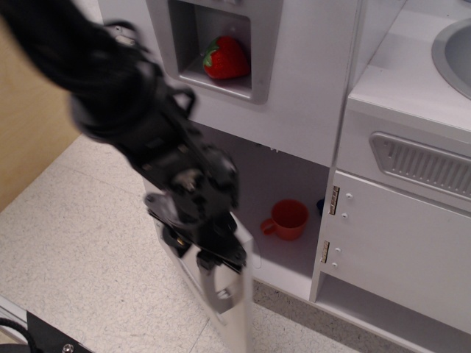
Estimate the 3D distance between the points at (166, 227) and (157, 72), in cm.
20.9
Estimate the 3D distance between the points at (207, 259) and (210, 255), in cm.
0.5
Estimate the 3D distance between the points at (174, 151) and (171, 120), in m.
0.020
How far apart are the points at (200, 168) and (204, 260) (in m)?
0.138
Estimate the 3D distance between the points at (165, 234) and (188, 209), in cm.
11.2
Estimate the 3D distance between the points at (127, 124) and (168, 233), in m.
0.204
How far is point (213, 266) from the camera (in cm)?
38.5
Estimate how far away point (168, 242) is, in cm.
40.4
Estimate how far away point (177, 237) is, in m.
0.390
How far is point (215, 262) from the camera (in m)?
0.383
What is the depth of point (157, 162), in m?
0.239
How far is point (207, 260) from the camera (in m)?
0.375
